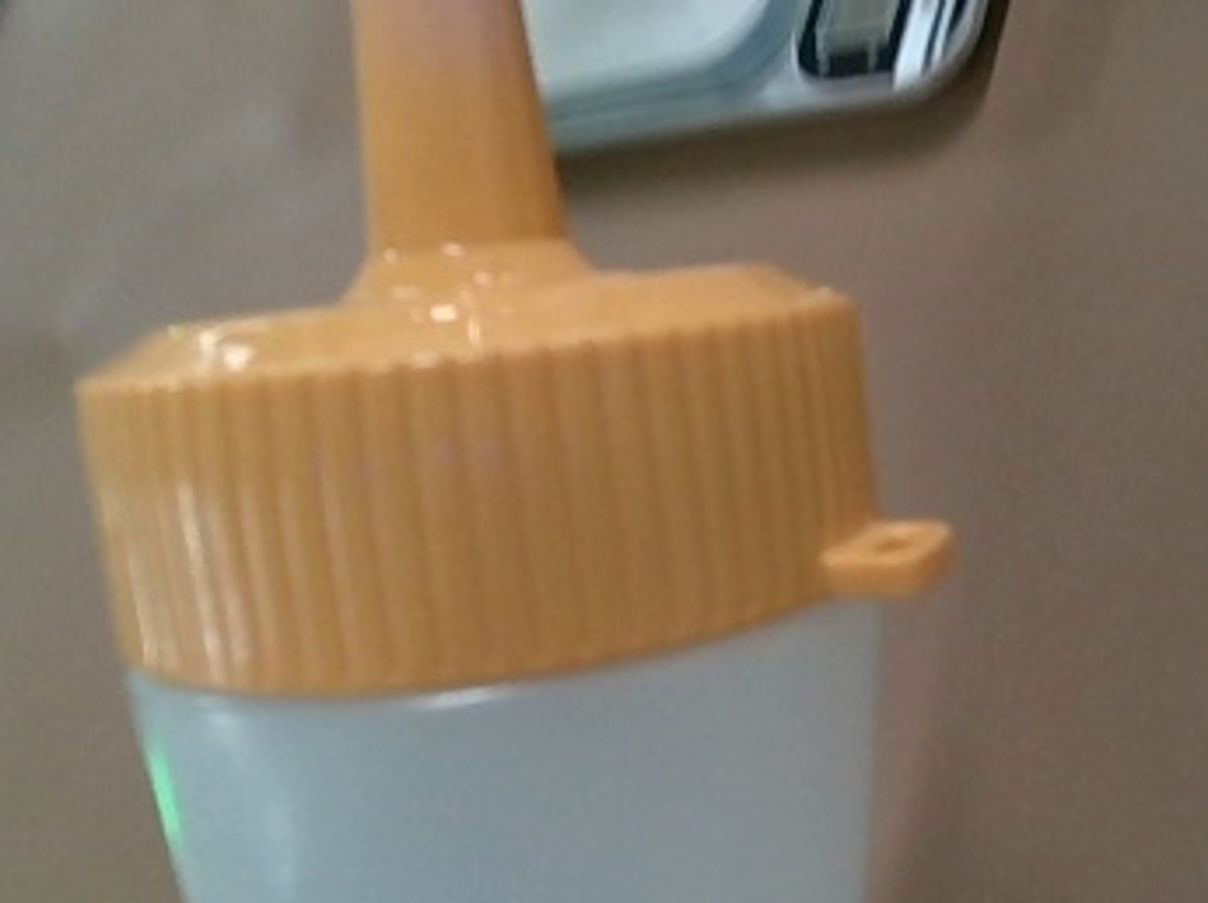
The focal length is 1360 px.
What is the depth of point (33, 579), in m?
0.511
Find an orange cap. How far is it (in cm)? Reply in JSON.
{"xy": [516, 463], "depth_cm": 7.4}
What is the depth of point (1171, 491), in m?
0.273
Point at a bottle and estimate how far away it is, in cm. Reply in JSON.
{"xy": [502, 551], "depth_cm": 7.5}
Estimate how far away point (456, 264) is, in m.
0.085
